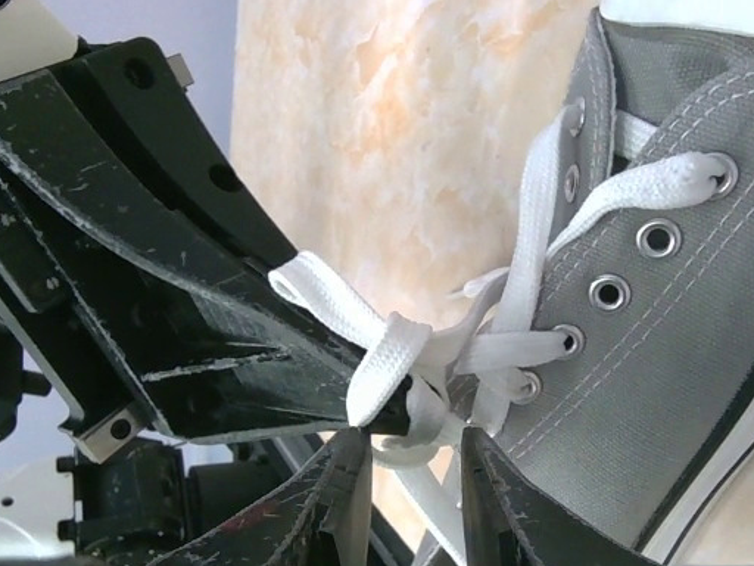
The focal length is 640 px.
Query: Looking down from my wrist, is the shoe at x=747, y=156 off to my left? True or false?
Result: false
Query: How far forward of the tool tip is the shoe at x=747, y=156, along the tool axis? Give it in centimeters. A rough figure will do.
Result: about 3 centimeters
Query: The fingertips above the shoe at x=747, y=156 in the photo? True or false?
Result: false
